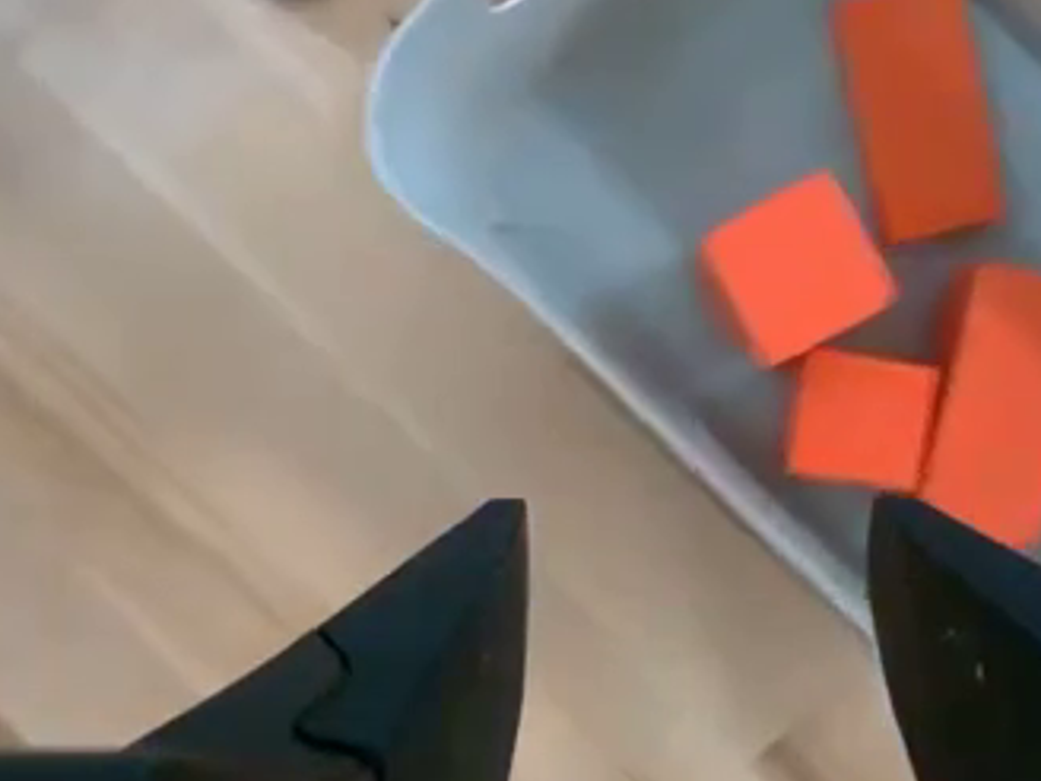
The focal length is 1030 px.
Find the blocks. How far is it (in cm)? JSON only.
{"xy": [912, 106], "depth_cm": 24.7}
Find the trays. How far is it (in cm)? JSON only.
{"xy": [528, 201], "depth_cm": 26.4}
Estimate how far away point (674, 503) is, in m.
0.273
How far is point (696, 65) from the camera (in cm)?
26.3
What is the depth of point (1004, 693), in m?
0.076
